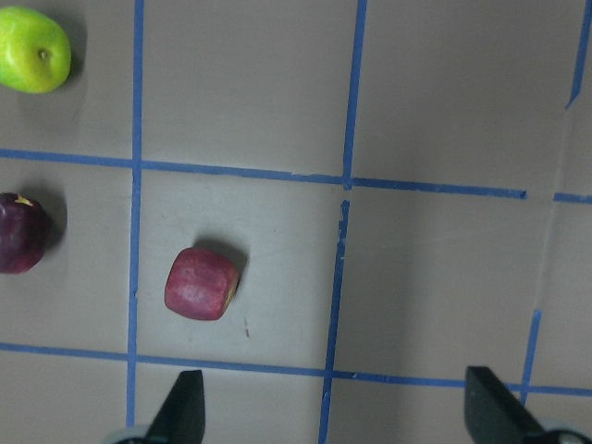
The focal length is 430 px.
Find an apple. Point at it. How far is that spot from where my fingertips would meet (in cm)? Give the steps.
Where the fingertips would meet: pixel (331, 377), depth ≈ 16.0 cm
Apple: pixel (202, 281), depth ≈ 44.1 cm
Ahead = object depth − fingertip depth = 44.1 − 16.0 = 28.1 cm
Right of the fingertips ≈ -11.1 cm
Down from the fingertips ≈ 0.2 cm
Distance = √(ahead² + right² + down²) = √(28.1² + (-11.1)² + 0.2²) = 30.2 cm
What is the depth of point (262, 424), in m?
0.549
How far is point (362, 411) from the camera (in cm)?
53.7
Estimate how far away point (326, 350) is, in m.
0.523
